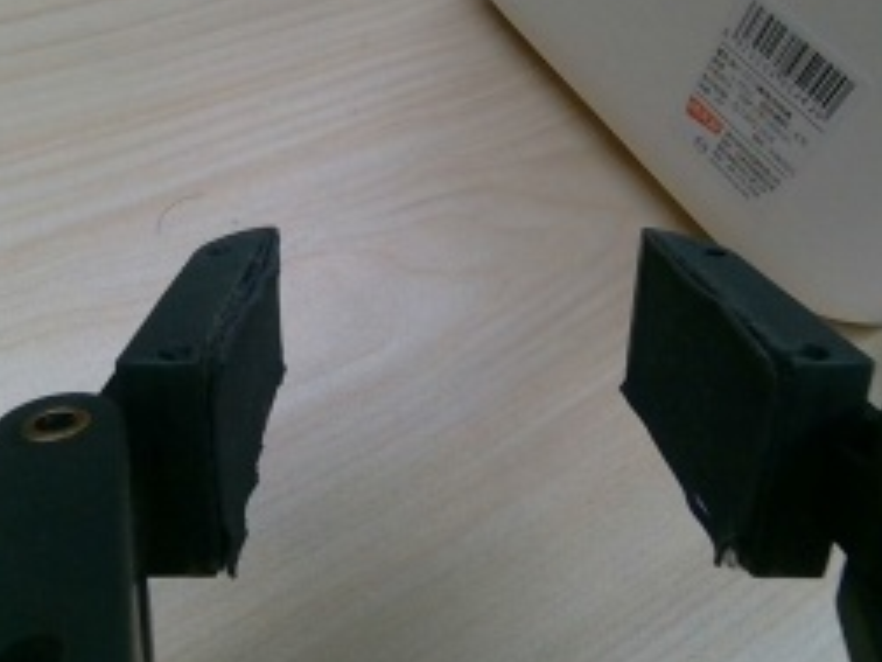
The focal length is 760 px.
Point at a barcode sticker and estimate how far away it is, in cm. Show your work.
Position in the image: (778, 89)
Edges: (710, 61), (816, 147)
Apparent size = √((816 - 710)² + (147 - 61)²) = 136 px
Physical size ≈ 2.6 cm
Distance from the camera = focal length · physical size / apparent size = 760 · 2.6 / 136 = 14.5 cm
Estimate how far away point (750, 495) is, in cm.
7.7
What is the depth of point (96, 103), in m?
0.20
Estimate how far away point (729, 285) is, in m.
0.09
